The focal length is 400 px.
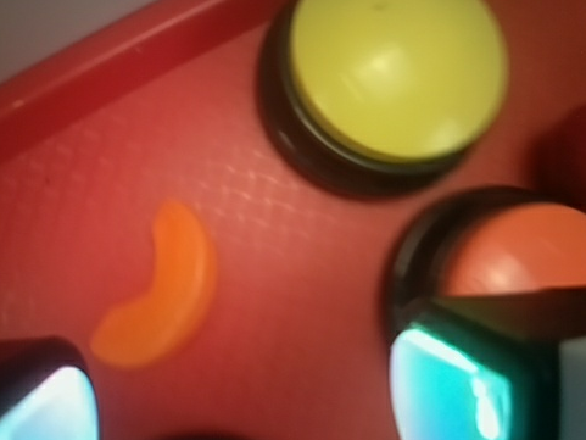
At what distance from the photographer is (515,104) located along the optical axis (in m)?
0.171

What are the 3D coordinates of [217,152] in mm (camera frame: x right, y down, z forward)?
(-28, -25, 147)

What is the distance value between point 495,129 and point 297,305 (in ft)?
0.350

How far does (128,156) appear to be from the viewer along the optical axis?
0.141 meters

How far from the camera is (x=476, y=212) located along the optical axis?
0.443 ft

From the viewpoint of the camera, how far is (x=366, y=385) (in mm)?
150

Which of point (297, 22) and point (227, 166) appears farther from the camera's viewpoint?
point (227, 166)

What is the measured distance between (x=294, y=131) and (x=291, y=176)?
0.022 m

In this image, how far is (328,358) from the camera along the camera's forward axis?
149 mm

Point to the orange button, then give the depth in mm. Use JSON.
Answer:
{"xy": [531, 251], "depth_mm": 126}

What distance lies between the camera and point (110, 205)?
0.139 metres

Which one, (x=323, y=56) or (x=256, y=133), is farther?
(x=256, y=133)

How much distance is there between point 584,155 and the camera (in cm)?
14.0

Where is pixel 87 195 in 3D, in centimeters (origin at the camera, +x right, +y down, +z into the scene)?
(-7.4, -0.9, 13.8)

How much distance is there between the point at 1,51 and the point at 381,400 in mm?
187

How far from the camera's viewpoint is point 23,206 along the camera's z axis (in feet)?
0.438

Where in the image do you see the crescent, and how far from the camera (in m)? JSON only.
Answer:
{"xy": [163, 293], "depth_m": 0.132}

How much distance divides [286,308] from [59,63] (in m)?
0.118

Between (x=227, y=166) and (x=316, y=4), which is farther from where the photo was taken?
(x=227, y=166)
